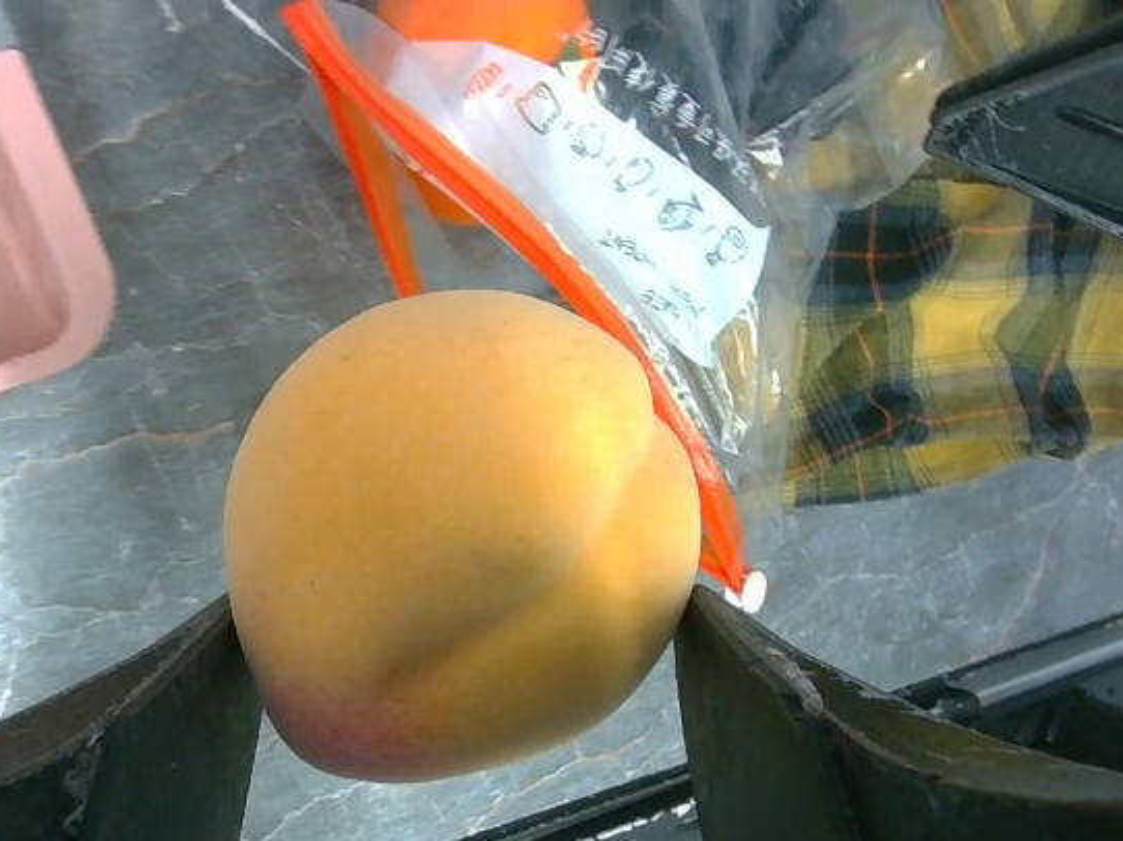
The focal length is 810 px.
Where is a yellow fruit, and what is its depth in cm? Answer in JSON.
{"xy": [463, 512], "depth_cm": 10.9}
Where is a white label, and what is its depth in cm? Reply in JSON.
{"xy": [666, 233], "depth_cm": 22.9}
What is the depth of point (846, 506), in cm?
41.2
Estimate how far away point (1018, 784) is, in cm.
6.2
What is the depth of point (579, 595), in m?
0.114
